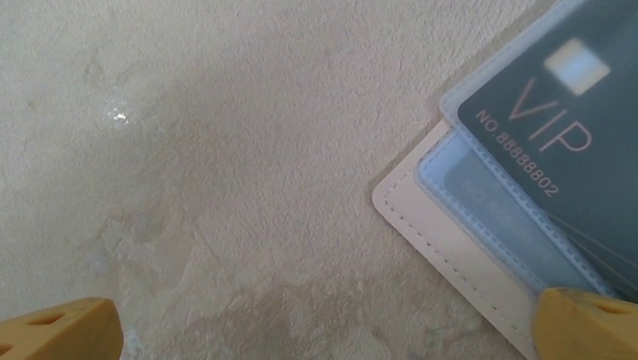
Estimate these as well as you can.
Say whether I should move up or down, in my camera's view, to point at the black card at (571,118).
up
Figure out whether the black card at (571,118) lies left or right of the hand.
right
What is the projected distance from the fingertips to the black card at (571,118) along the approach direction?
2.3 centimetres
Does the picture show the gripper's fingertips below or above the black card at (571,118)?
below
